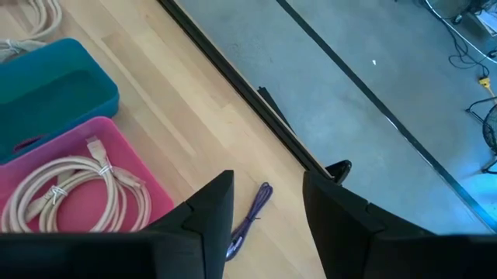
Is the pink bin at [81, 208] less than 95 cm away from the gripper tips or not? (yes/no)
Yes.

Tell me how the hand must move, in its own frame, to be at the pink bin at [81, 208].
26.1 cm left / 17.6 cm down / 21.9 cm forward.

